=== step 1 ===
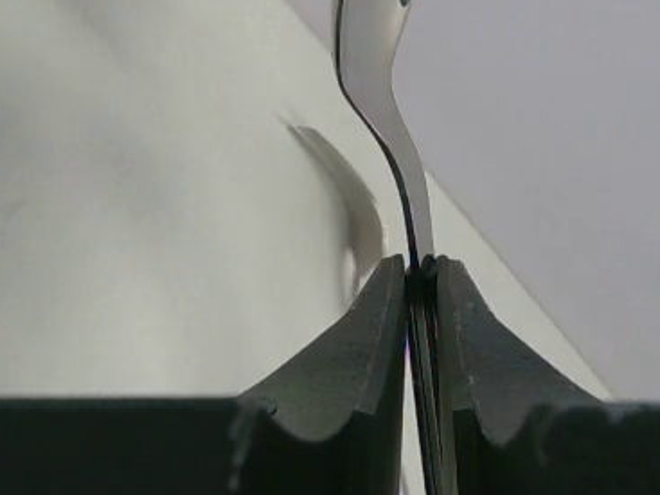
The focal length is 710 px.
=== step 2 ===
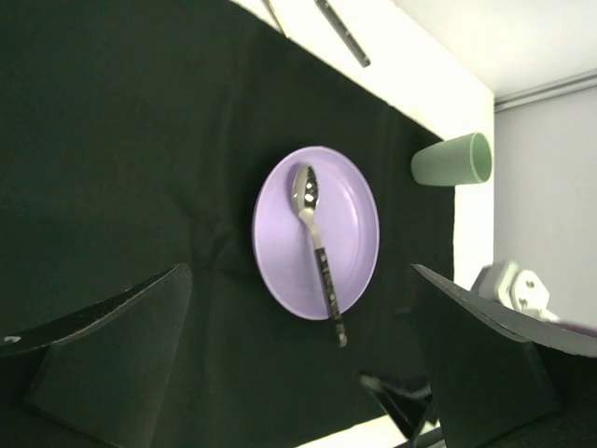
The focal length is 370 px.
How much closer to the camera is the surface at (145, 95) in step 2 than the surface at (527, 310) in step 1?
5.0 centimeters

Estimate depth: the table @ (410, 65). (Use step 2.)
61.3 centimeters

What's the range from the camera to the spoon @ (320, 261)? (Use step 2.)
41.8 centimeters

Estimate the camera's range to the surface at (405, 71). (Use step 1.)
26.7 centimeters

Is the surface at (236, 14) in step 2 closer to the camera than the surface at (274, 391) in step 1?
no

